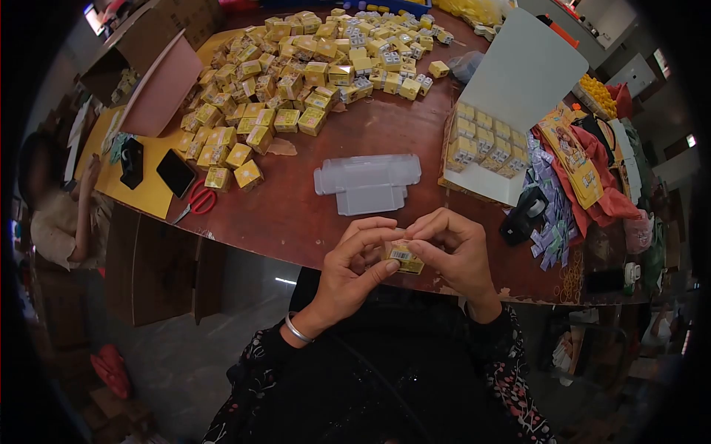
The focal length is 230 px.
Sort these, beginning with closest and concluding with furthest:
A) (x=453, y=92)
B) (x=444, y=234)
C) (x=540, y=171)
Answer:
(x=444, y=234)
(x=540, y=171)
(x=453, y=92)

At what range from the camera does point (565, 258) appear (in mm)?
452

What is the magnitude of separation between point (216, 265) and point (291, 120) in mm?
928

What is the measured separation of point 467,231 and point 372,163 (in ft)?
0.824

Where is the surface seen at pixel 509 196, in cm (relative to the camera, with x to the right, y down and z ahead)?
(36.3, -7.0, 46.3)

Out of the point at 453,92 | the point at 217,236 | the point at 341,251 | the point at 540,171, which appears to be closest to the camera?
the point at 341,251

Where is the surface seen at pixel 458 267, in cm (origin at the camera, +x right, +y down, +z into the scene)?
(11.2, 4.9, 23.9)

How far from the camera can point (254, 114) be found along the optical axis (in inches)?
17.24

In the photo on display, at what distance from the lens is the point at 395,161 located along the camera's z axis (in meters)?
0.435

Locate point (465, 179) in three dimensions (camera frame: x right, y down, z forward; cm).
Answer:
(23.9, -10.5, 47.0)

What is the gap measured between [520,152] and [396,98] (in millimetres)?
338

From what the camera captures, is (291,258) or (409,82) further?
(409,82)

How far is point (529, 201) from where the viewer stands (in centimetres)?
42.5

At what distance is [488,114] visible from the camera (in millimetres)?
429

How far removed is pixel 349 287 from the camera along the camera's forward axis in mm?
253

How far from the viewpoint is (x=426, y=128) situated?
0.505 meters

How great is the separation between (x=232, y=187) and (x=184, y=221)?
5.98 inches

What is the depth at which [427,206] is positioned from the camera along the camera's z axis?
0.458m

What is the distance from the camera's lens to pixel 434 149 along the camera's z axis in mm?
495

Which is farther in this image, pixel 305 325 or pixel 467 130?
pixel 467 130

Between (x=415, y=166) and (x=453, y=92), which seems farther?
(x=453, y=92)

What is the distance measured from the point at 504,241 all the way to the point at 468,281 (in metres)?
0.302

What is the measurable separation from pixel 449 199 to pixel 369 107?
0.948ft
